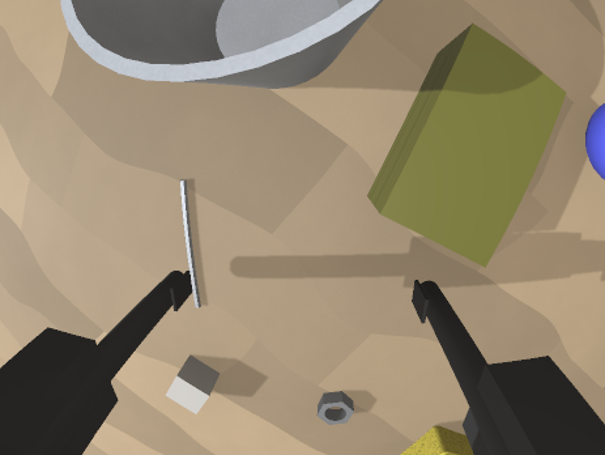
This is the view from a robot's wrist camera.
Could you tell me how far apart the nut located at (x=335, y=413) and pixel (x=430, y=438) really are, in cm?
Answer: 5.7 cm
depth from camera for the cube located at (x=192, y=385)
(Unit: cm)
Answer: 13.6 cm
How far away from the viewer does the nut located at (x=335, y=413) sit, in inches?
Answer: 5.9 in
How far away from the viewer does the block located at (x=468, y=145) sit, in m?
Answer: 0.083 m
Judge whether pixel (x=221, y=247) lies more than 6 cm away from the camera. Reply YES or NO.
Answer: YES
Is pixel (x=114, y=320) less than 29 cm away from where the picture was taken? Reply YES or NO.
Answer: YES
